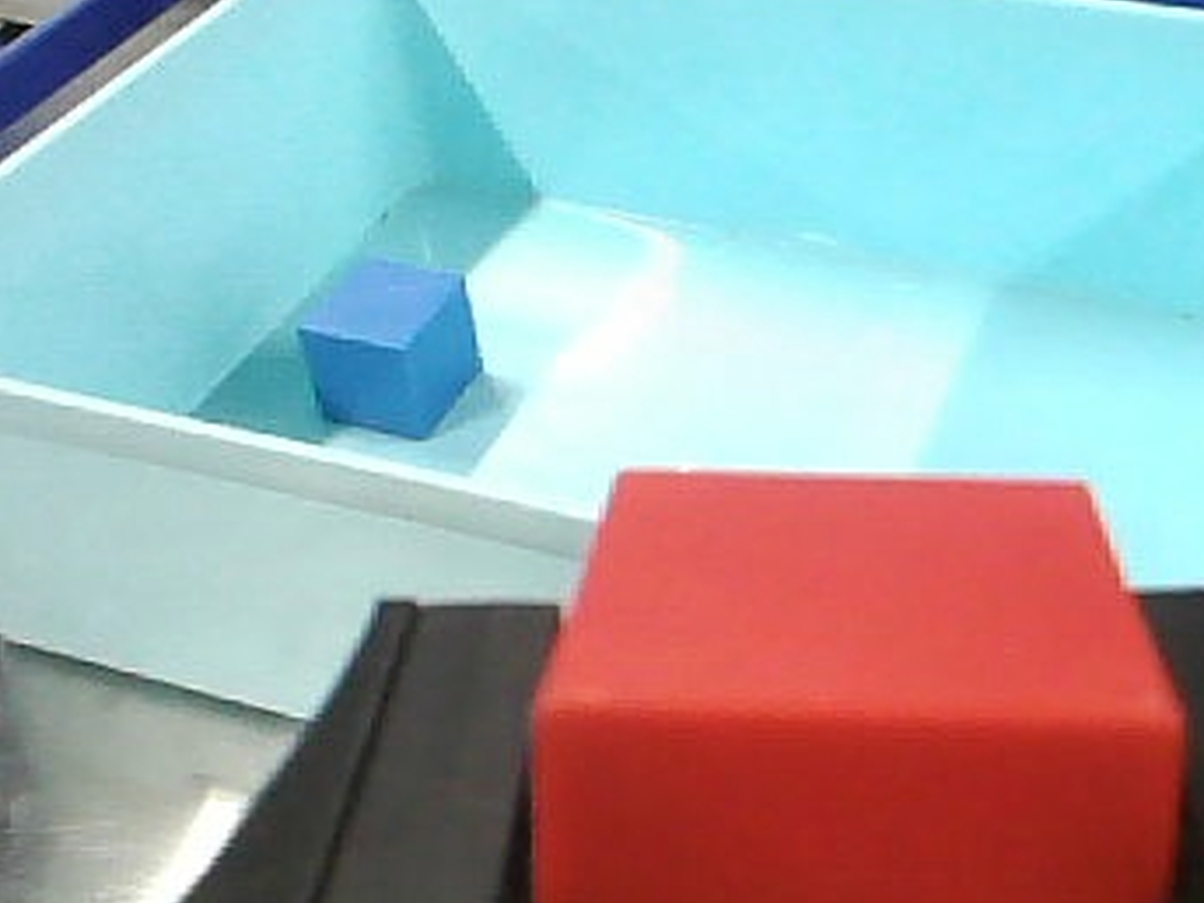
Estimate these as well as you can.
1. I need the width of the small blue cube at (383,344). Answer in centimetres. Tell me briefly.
Approximately 5.5 centimeters.
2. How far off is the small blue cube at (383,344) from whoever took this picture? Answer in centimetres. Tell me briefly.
Maybe 47.4 centimeters.
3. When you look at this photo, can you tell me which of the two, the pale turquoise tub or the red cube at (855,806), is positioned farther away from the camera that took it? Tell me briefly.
I think the pale turquoise tub.
